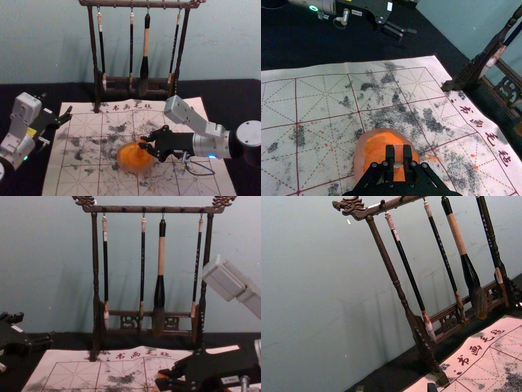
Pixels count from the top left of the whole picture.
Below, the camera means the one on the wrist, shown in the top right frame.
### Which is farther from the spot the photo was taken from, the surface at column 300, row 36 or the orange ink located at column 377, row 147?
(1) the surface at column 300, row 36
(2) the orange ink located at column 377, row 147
1

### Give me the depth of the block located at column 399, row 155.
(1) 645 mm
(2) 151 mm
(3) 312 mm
2

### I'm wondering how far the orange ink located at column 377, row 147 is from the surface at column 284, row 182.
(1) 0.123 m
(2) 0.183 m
1

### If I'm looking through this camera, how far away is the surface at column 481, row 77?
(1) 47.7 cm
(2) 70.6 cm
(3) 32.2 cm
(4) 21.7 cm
3

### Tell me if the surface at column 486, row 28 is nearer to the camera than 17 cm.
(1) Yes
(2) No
2

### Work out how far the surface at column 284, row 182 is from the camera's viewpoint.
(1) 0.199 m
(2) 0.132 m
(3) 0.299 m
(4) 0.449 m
1

